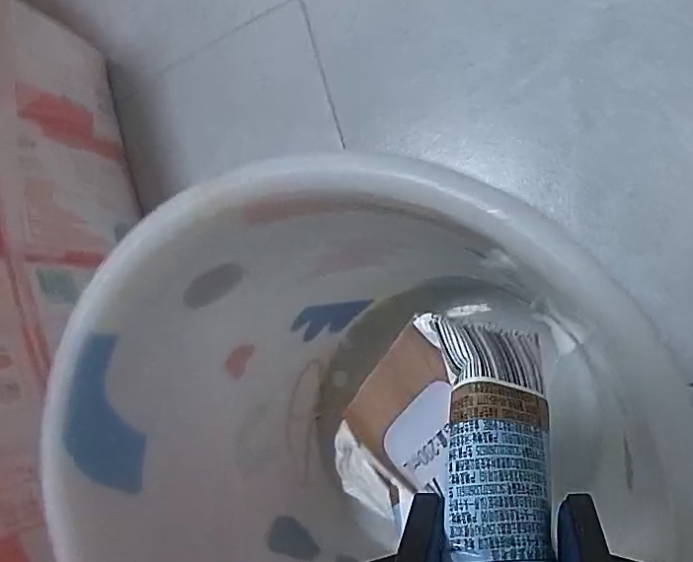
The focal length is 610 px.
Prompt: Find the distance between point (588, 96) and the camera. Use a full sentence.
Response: Relative to the camera, point (588, 96) sits at a depth of 285 mm.

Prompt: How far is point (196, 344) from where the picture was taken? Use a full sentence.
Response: From where the picture was taken, point (196, 344) is about 196 mm away.

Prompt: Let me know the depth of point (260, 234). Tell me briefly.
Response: The camera depth at point (260, 234) is 160 mm.

